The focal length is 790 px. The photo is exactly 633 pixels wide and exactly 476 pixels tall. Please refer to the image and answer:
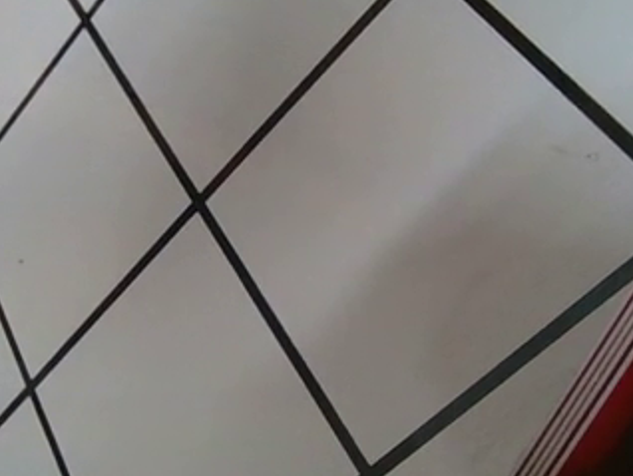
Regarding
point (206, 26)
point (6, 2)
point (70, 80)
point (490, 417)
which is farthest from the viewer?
point (6, 2)

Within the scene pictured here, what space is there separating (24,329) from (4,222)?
47mm

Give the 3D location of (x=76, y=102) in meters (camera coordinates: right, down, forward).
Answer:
(-0.091, -0.051, 0.291)

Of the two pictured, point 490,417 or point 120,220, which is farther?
point 120,220

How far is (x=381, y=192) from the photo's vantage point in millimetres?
215

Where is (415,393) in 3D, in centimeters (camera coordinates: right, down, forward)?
(2.4, 3.9, 20.0)

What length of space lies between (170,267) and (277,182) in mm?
48

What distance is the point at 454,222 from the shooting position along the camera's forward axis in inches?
7.95

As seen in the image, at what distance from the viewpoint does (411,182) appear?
0.690ft

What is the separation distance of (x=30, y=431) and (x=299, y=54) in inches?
6.46

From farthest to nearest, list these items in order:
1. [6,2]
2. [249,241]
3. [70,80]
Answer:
[6,2] > [70,80] > [249,241]

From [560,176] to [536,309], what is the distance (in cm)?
3.2

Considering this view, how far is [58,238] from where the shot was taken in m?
0.285

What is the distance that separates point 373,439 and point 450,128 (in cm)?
8.2

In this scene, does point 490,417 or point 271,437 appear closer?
point 490,417

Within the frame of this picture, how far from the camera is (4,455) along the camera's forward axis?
28.2cm

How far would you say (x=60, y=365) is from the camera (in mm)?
273

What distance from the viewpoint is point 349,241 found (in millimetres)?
218

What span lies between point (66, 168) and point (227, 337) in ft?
0.336

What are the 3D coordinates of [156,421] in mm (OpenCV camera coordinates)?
(-51, 58, 245)

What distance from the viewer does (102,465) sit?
25.5cm

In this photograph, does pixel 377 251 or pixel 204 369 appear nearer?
pixel 377 251

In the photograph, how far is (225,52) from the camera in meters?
0.253
